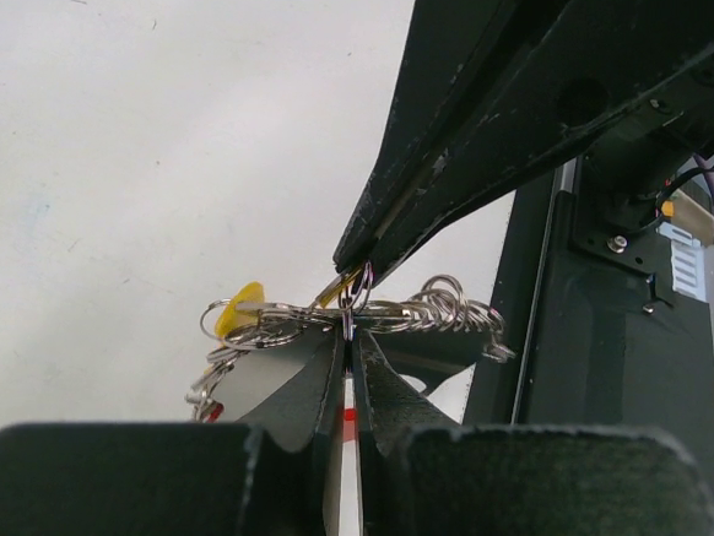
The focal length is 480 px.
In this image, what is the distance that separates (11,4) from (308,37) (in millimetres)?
254

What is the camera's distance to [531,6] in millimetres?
81

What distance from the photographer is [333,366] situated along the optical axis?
11.1 centimetres

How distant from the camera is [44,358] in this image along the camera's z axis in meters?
0.262

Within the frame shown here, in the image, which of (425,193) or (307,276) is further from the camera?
(307,276)

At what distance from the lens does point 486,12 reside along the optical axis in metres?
0.084

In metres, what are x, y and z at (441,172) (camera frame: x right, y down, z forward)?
(0.018, -0.021, 0.105)

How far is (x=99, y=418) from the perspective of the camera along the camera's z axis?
0.824 feet

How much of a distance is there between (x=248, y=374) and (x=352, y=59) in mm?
372

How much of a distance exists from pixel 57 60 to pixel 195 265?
9.00 inches

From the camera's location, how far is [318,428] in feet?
0.246

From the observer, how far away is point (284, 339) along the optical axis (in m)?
0.157

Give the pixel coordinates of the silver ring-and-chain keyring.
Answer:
(437,307)

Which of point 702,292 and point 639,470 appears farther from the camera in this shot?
point 702,292

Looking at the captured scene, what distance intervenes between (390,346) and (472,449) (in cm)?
15.4

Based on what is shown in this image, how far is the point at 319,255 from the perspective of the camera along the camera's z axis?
331mm

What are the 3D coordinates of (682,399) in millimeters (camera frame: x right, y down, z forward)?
(221, 89, 322)

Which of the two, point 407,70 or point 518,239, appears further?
point 518,239
